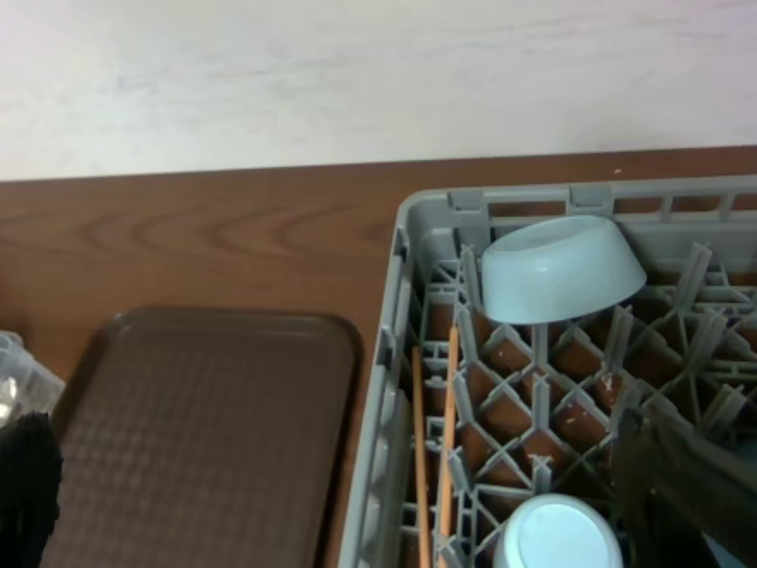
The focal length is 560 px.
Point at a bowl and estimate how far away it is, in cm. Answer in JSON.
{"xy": [563, 272], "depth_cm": 37.5}
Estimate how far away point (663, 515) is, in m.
0.082
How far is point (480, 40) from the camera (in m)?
0.506
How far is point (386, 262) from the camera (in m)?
0.570
